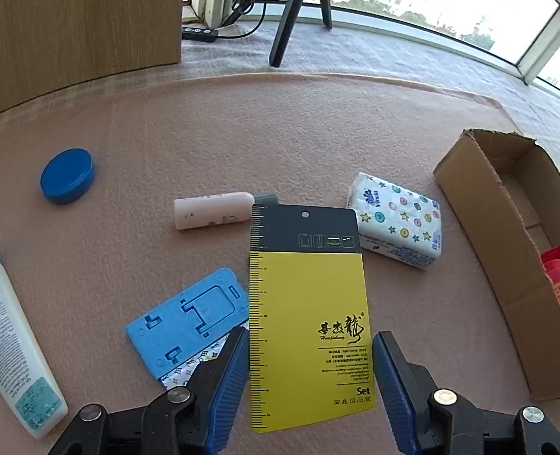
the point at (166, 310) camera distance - 17.4 cm
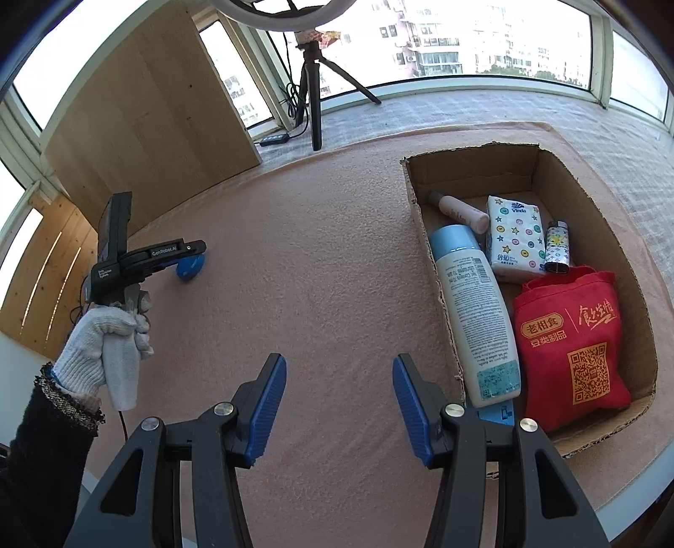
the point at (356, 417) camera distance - 19.0 cm
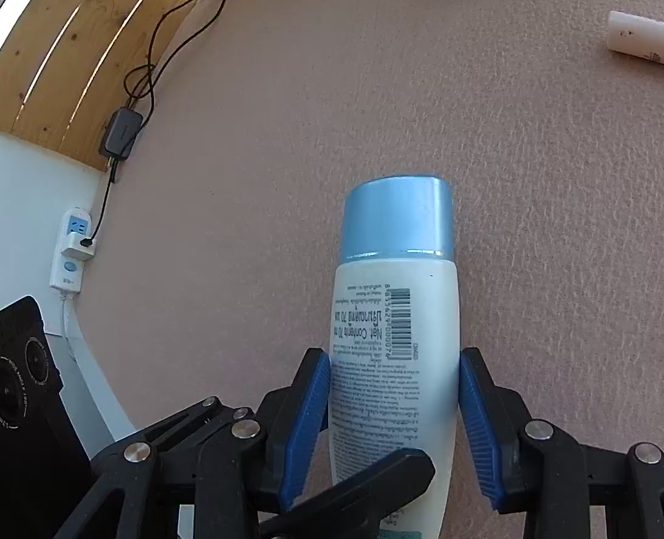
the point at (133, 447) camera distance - 7.3 cm
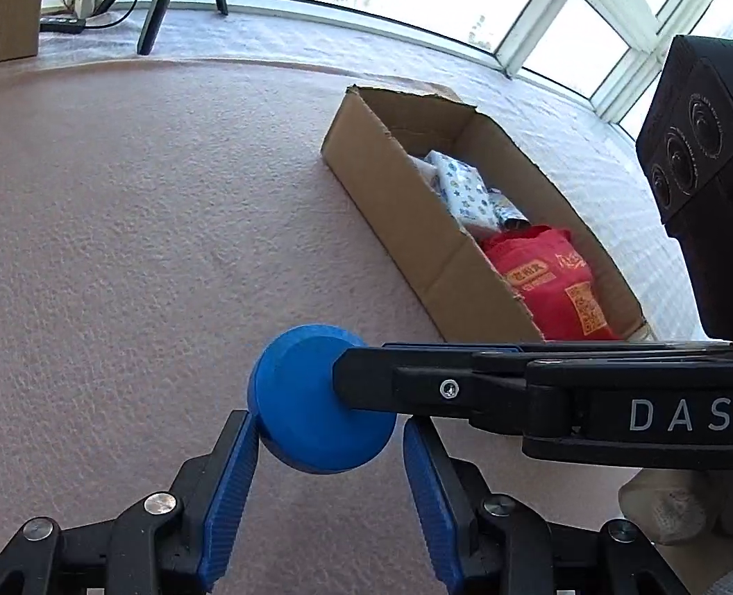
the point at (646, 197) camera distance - 91.3 cm
